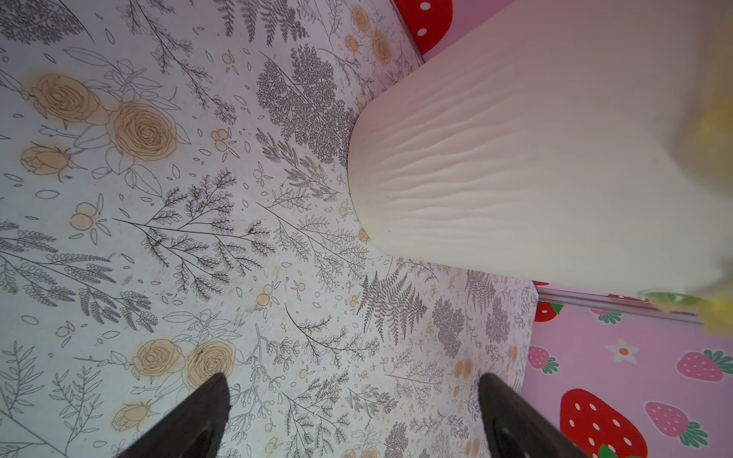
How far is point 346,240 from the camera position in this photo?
1.047ft

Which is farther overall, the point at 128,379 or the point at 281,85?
the point at 281,85

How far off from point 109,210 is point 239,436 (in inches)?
8.30

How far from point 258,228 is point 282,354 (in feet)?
0.408

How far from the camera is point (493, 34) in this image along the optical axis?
190mm

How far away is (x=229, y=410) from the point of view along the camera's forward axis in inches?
3.71

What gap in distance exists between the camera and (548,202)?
0.164 metres

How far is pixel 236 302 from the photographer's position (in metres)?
0.238

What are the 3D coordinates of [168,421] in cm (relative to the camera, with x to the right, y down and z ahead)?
(-5.2, 4.6, 7.0)

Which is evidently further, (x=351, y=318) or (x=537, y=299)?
(x=537, y=299)

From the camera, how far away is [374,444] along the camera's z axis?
14.15 inches

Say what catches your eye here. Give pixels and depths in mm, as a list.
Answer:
- bin (515,158): 169 mm

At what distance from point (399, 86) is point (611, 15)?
176 mm

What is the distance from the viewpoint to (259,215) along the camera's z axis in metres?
0.249

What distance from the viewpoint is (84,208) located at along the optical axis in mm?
173

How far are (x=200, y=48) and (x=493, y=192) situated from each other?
261 mm

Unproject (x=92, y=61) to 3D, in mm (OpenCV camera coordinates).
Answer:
(-179, -115, 175)

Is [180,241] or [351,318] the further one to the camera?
[351,318]
